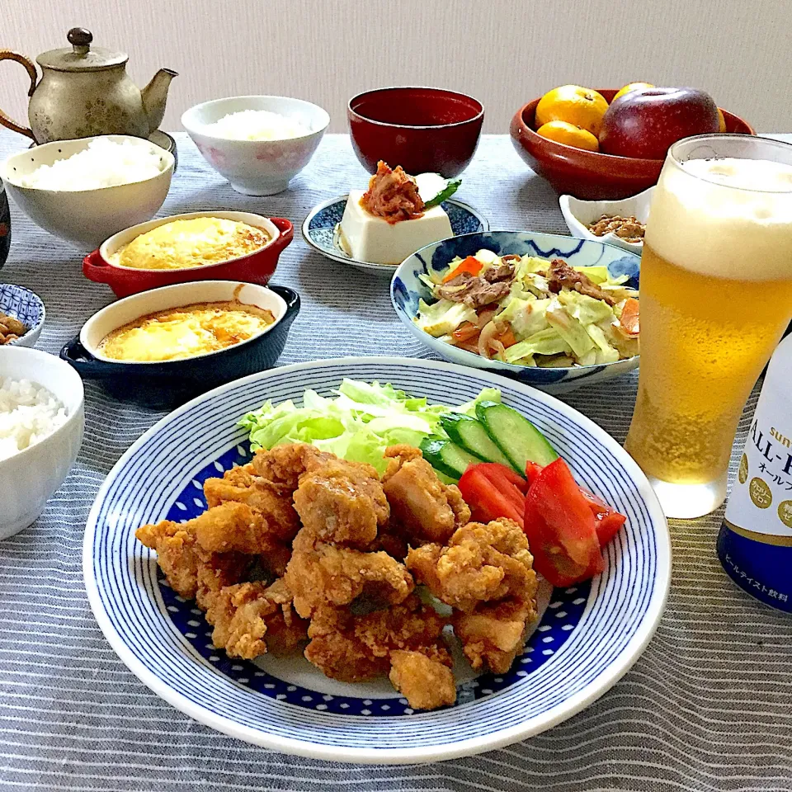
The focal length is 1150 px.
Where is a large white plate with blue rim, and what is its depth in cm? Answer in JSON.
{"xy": [302, 691], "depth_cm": 50.4}
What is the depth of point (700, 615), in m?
0.549
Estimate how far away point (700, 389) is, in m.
0.581
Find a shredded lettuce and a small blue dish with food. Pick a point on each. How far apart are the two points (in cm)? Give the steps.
Shredded lettuce: at (353, 421), depth ≈ 61.7 cm
Small blue dish with food: at (525, 305), depth ≈ 70.8 cm
Offset across the image ≈ 12.3 cm
Depth offset = 70.8 - 61.7 = 9.1 cm
Total distance = sqrt(offset across the image^2 + depth offset^2) = sqrt(12.3^2 + 9.1^2) = 15.3 cm
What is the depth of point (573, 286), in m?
0.726
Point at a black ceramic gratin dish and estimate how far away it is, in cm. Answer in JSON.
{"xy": [186, 370], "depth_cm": 63.9}
